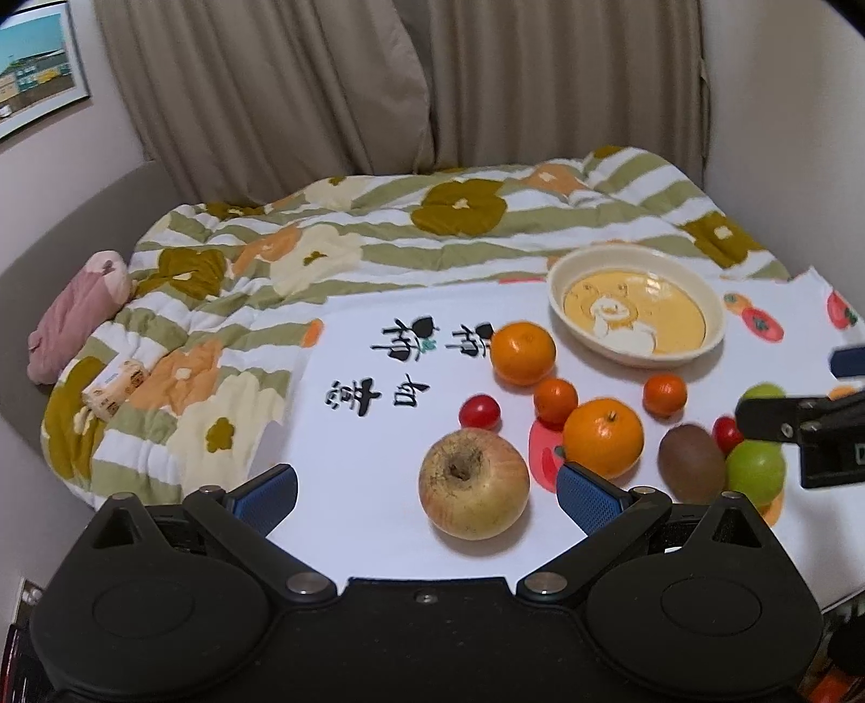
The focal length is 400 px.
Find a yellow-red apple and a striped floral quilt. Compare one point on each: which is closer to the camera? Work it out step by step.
Yellow-red apple: pixel (474, 482), depth ≈ 23.4 cm
Striped floral quilt: pixel (378, 238), depth ≈ 97.4 cm
Compare the depths: 23.4 < 97.4
Closer: yellow-red apple
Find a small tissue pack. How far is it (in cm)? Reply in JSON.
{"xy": [116, 387], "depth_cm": 66.5}
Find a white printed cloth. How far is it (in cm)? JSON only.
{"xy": [367, 464], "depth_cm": 32.5}
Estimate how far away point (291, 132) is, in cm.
119.7
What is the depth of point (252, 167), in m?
1.340
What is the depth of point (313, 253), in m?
0.988
